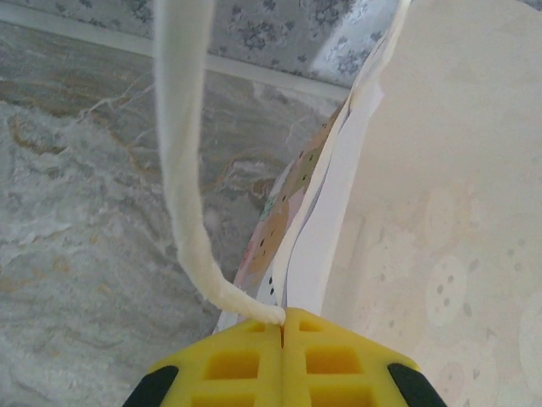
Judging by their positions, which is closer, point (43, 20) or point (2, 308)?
point (2, 308)

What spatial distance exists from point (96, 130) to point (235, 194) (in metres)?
0.151

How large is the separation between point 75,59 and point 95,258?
201 mm

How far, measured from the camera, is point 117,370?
0.977 ft

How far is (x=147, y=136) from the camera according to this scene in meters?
0.342

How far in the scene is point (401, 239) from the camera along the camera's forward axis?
31.4 centimetres

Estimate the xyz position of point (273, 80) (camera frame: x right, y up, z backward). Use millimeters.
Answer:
(2, 145, -394)

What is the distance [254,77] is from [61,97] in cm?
20.0

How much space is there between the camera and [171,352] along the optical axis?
0.312 metres

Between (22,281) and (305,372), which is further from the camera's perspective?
(22,281)

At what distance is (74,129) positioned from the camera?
1.062 ft

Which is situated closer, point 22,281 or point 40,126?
point 22,281

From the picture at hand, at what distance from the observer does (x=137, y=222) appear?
1.064 ft

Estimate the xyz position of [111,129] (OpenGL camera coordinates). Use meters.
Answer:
(-0.159, 0.074, -0.333)

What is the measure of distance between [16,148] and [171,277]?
0.185m

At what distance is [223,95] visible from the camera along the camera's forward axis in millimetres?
372

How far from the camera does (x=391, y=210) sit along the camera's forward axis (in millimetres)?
319
